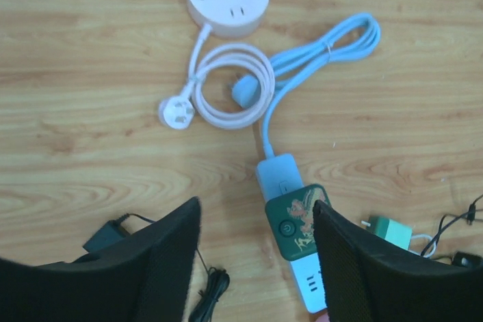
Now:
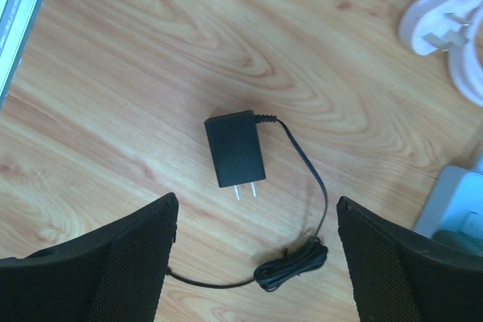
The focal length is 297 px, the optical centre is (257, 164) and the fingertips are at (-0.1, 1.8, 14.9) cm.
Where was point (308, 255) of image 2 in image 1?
[212, 285]
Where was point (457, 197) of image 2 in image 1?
[263, 179]
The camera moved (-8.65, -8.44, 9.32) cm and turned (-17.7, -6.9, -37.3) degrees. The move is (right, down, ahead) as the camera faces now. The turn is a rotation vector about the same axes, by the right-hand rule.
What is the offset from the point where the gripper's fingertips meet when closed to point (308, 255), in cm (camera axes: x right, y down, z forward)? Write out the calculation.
In image 1: (212, 285)
Lens distortion: small
With the camera's turn undone = (212, 285) rotated by (17.7, 6.9, 37.3) degrees = (216, 155)
Disparity in y = 155 - 255 = -100 px
Pixels from centre = 155 - 164 = -9 px
Depth = (focal length · move down - pixels from centre · move ahead) / disparity = (297 · (-8.44) - (-9) · 9.32) / (-100) = (-2506.68 - (-83.88)) / (-100) = -2422.8 / (-100) = 24.2 cm
Right of the camera = (x - centre x) · depth / focal length = (308 - 257) · 24.2 / 297 = 4.2 cm
Down from the camera = (y - centre y) · depth / focal length = (255 - 164) · 24.2 / 297 = 7.4 cm
Offset = (right, down, depth) - fingertips = (4.2, 7.4, 24.2) - (-0.1, 1.8, 14.9) = (4.3, 5.6, 9.3) cm
If I closed now, would that point be between the fingertips? no
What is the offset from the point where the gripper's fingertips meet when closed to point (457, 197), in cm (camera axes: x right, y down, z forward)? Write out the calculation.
In image 1: (263, 179)
Lens distortion: small
With the camera's turn undone = (263, 179) rotated by (17.7, 6.9, 37.3) degrees = (317, 104)
Disparity in x = 317 - 457 = -140 px
Pixels from centre = 317 - 257 = 60 px
Depth = (focal length · move right - pixels from centre · move ahead) / disparity = (297 · (-8.65) - 60 · 9.32) / (-140) = (-2569.05 - 559.2) / (-140) = -3128.25 / (-140) = 22.3 cm
Right of the camera ≈ 15.2 cm
Down from the camera ≈ 2.5 cm
Offset = (right, down, depth) - fingertips = (15.2, 2.5, 22.3) - (-0.1, 1.8, 14.9) = (15.3, 0.7, 7.4) cm
If I closed now, would that point be between the fingertips? no
